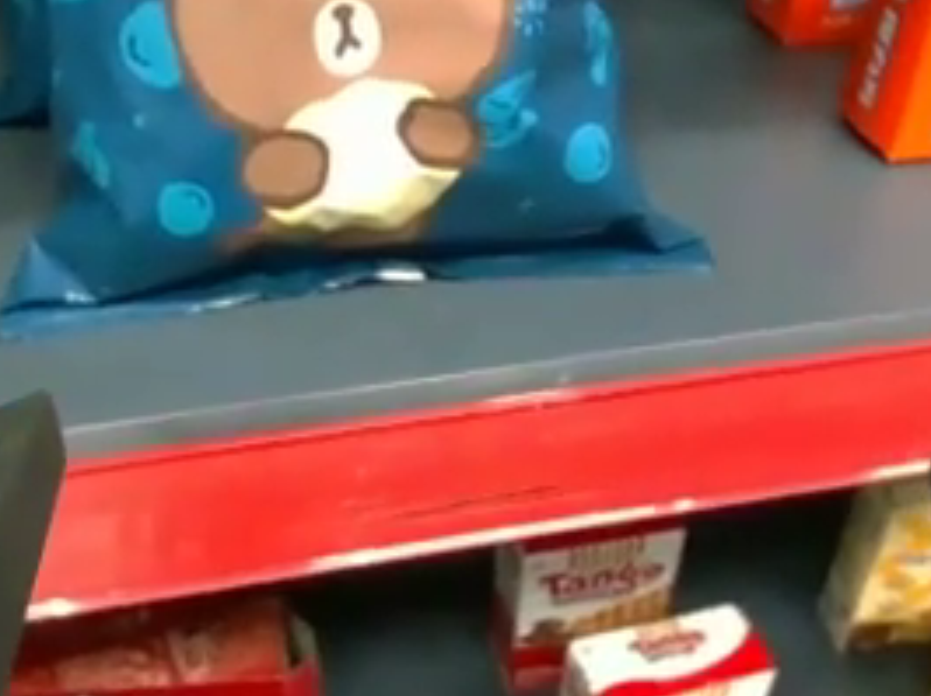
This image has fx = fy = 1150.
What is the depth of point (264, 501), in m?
0.311
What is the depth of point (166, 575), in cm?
30.9
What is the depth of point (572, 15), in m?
0.311
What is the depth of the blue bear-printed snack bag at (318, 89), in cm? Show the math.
Real size ≈ 15.7 cm
Edge pixels: (50, 89), (617, 89)
Size in pixels = 617 − 50 = 567 px
Depth = focal length × real size ÷ size in pixels = 1150 × 15.7 ÷ 567 = 31.8 cm
